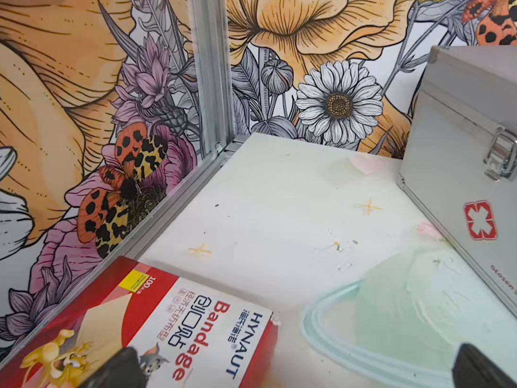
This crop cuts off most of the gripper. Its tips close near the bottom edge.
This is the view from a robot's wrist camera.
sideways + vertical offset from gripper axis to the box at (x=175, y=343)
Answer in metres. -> The gripper should go 0.076 m to the left and 0.079 m down.
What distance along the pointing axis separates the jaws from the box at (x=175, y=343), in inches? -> About 2.8 in, forward only.
